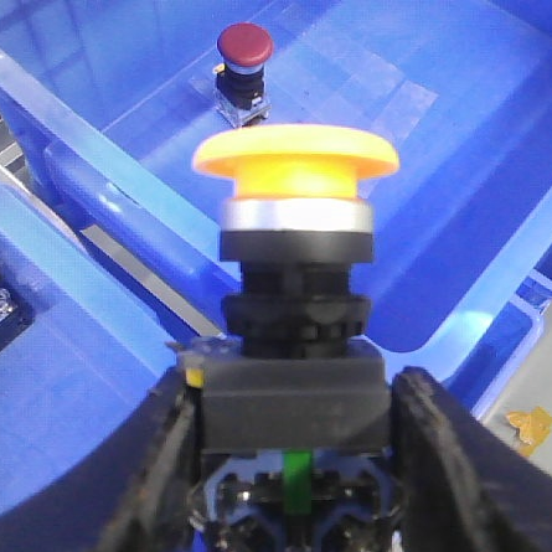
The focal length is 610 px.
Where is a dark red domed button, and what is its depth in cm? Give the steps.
Location: (246, 42)
Endpoints: (220, 36), (271, 53)
Apparent size = sqrt((271 - 220)^2 + (53 - 36)^2) = 54 px
True size: about 3.7 cm
Depth = focal length * true size / apparent size = 610 * 3.7 / 54 = 41.8 cm
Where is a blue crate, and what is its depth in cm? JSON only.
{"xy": [507, 102], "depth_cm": 51.6}
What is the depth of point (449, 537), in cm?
7.4
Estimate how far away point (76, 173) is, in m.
0.32
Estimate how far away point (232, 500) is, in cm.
9.2
